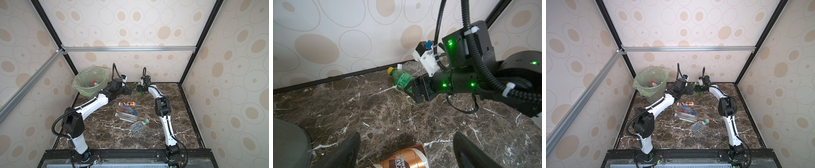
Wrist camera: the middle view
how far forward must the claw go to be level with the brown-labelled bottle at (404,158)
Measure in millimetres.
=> Approximately 63 millimetres.
